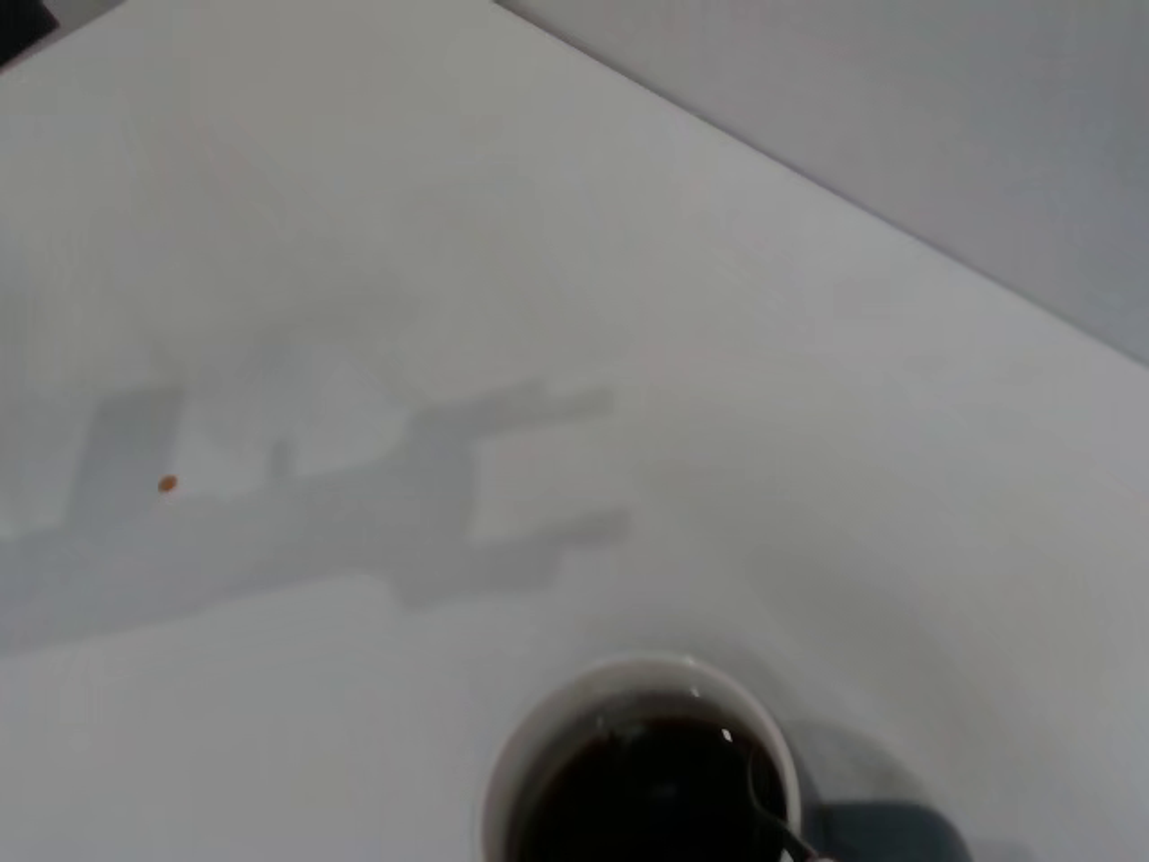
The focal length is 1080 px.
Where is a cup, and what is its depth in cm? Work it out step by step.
Pixel: (539, 762)
Opposite edges: (498, 759), (790, 759)
Span in the image = 790 - 498 = 292 px
True span ~ 7.4 cm
Distance = focal length * true span / span in the image = 1080 * 7.4 / 292 = 27.4 cm
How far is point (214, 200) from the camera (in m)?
0.591
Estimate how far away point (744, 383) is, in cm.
43.6
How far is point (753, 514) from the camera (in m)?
0.399
